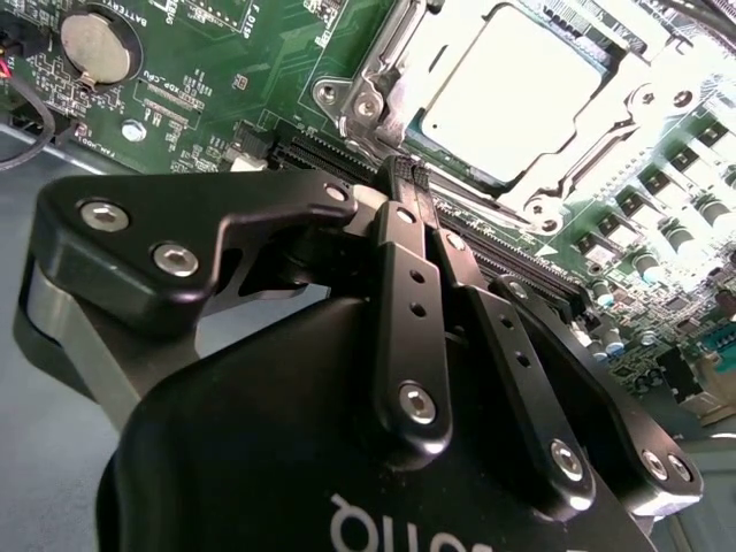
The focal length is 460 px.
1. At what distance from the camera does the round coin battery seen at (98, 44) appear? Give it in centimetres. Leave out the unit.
13.3
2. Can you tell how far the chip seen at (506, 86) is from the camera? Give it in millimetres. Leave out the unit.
132
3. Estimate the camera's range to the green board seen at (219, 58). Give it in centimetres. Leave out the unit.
14.0
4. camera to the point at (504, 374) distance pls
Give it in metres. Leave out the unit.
0.086
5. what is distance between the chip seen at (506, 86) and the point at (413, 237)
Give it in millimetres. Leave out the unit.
55
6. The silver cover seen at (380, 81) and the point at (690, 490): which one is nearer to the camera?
point at (690, 490)
